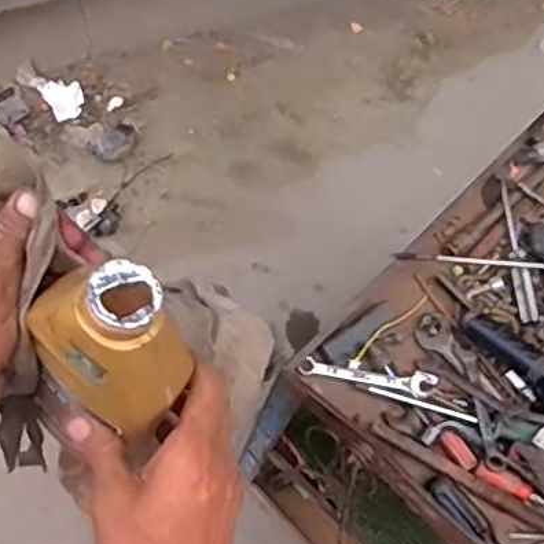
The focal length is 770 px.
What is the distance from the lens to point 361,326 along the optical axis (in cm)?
84.2

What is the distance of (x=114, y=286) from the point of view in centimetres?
35.7

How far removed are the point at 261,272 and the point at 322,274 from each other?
0.128 m

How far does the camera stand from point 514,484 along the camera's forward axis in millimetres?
795

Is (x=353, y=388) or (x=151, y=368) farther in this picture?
(x=353, y=388)

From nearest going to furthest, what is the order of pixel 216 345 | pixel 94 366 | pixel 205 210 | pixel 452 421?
pixel 94 366
pixel 216 345
pixel 452 421
pixel 205 210

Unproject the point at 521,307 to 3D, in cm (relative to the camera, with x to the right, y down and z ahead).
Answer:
(28.2, 4.1, 88.1)

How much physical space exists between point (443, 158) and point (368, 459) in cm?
117.3

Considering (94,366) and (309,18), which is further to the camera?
(309,18)

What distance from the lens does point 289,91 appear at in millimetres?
1798

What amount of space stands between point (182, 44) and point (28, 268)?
1527 millimetres

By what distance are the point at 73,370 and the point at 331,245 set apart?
1.257 meters

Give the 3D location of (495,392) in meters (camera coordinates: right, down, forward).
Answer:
(0.239, 0.130, 0.828)

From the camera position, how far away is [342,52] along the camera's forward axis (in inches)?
73.72

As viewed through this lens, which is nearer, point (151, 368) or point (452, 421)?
point (151, 368)

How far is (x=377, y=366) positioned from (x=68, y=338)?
0.510 metres

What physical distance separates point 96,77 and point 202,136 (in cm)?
28.8

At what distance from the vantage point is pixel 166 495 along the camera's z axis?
393 millimetres

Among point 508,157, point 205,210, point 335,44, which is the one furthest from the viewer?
point 335,44

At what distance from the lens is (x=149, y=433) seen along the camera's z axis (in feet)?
1.458

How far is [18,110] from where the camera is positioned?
1.753 metres

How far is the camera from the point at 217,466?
0.405 m

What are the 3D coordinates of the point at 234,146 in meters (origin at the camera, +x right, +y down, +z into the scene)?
(-0.086, -0.281, 1.744)
